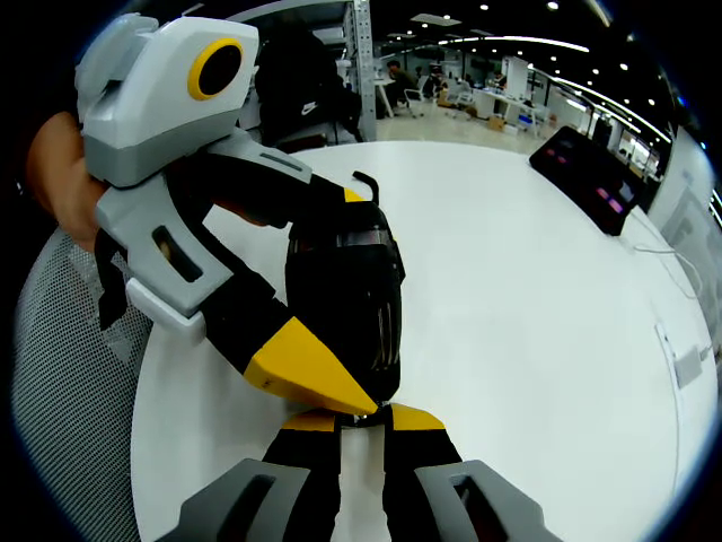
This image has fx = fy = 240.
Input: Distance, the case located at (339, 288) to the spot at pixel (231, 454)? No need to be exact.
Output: ~13cm.
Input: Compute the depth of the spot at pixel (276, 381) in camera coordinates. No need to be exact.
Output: ~7cm.
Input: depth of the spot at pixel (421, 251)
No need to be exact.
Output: ~19cm.
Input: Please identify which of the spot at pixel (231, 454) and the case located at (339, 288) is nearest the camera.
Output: The case located at (339, 288).
